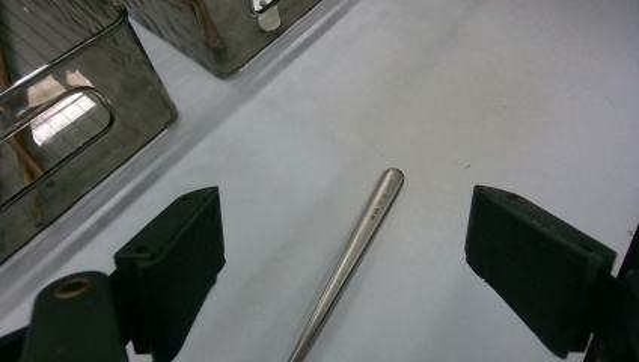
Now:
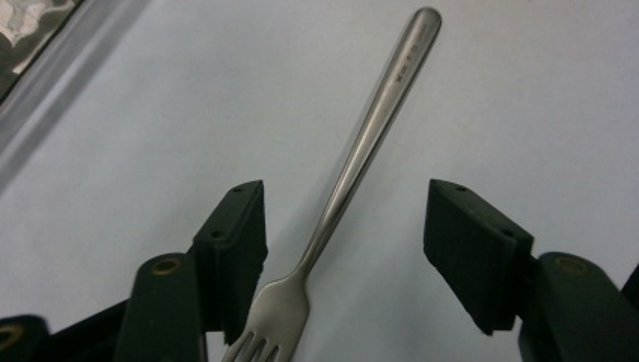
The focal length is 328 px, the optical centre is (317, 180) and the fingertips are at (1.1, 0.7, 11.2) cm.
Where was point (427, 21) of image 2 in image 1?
[393, 178]
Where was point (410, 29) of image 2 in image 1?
[381, 182]
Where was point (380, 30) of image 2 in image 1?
[359, 181]
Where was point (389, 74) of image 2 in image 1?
[365, 214]
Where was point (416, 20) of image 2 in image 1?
[386, 176]
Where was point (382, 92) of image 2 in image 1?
[359, 227]
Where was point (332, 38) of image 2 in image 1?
[324, 184]
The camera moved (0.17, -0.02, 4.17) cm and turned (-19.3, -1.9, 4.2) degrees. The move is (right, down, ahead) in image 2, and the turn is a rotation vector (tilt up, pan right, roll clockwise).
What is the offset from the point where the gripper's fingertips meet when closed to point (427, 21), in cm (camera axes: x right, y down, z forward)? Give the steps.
Match in image 1: (393, 178)
Lens distortion: small
Corrected for the turn = (393, 178) rotated by (19.3, 1.9, -4.2) degrees = (405, 56)
Parallax in y = 56 - 21 = 35 px
Pixels from centre = 56 - 180 = -124 px
Depth = (focal length * move down - pixels from centre * move ahead) / parallax = (328 * (-0.02) - (-124) * 4.17) / 35 = (-6.56 - (-517.08)) / 35 = 510.52 / 35 = 14.6 cm
Right of the camera = (x - centre x) * depth / focal length = (427 - 317) * 14.6 / 328 = 4.9 cm
Down from the camera = (y - centre y) * depth / focal length = (21 - 180) * 14.6 / 328 = -7.1 cm
Offset = (right, down, depth) - fingertips = (4.9, -7.1, 14.6) - (1.1, 0.7, 11.2) = (3.8, -7.8, 3.4) cm
Between the fingers? no
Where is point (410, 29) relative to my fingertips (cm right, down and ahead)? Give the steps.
Match in image 1: (381, 182)
Lens distortion: small
Corrected for the turn = (381, 182) rotated by (19.3, 1.9, -4.2) degrees = (392, 61)
Parallax in y = 61 - 29 = 32 px
Pixels from centre = 61 - 180 = -119 px
Depth = (focal length * move down - pixels from centre * move ahead) / parallax = (328 * (-0.02) - (-119) * 4.17) / 32 = (-6.56 - (-496.23)) / 32 = 489.67 / 32 = 15.3 cm
Right of the camera = (x - centre x) * depth / focal length = (410 - 317) * 15.3 / 328 = 4.3 cm
Down from the camera = (y - centre y) * depth / focal length = (29 - 180) * 15.3 / 328 = -7.0 cm
Offset = (right, down, depth) - fingertips = (4.3, -7.0, 15.3) - (1.1, 0.7, 11.2) = (3.2, -7.7, 4.1) cm
Between the fingers? no
